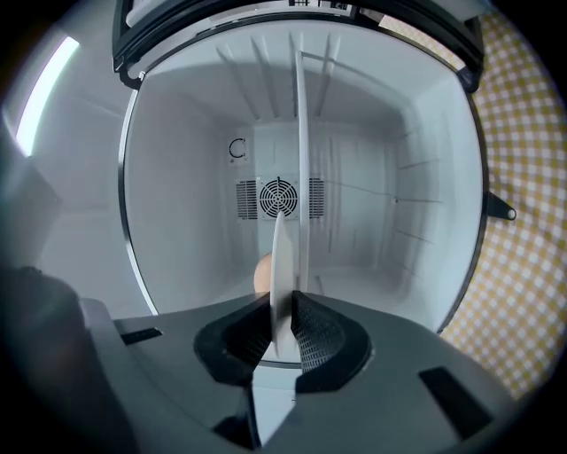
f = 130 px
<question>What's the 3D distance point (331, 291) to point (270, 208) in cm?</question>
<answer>roughly 20.9 cm</answer>
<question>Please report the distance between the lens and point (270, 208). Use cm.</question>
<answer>roughly 28.8 cm</answer>
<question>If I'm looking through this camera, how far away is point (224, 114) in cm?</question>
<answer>roughly 20.7 cm</answer>
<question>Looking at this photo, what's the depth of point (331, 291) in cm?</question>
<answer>roughly 23.6 cm</answer>
